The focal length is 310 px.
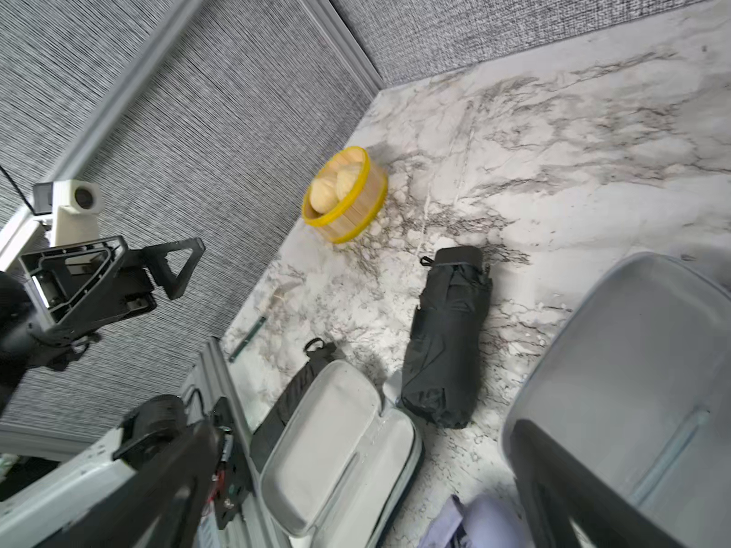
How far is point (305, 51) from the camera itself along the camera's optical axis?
2.355 feet

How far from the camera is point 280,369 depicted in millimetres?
531

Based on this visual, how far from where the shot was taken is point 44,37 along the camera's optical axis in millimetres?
495

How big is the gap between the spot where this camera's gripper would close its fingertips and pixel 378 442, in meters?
0.273

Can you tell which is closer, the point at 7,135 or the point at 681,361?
the point at 681,361

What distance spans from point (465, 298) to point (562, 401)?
112 millimetres

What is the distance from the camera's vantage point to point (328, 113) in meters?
0.786

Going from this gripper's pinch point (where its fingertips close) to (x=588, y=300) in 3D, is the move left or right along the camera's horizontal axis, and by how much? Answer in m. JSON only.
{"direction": "right", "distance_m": 0.160}

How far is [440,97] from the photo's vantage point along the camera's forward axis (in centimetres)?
59.7

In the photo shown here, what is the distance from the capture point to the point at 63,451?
66.9cm

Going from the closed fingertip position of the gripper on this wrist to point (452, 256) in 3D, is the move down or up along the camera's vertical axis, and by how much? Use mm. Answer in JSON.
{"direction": "up", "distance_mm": 67}

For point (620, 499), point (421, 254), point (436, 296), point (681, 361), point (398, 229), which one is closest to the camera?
point (620, 499)

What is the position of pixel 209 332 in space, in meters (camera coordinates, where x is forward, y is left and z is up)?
(0.775, 0.393, -0.135)

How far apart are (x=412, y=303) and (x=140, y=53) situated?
65.3cm

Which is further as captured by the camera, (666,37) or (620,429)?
(666,37)

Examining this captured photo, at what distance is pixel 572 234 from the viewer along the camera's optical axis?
311 millimetres

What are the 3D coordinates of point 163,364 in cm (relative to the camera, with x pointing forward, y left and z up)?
(74.0, 48.3, -20.0)

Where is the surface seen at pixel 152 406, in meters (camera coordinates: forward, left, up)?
(0.444, 0.305, -0.177)

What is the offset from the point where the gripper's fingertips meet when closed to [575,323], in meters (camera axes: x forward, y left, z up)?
(0.127, -0.152, 0.015)

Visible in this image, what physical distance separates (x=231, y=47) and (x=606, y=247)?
0.752 metres

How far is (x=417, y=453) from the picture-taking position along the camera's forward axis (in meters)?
0.272

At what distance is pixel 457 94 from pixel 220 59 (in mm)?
494

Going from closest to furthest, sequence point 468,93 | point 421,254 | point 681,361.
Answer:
point 681,361
point 421,254
point 468,93

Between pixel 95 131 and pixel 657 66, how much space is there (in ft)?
2.777

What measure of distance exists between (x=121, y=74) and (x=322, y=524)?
751 millimetres

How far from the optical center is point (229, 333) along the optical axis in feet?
2.393

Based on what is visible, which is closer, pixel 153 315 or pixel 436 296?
pixel 436 296
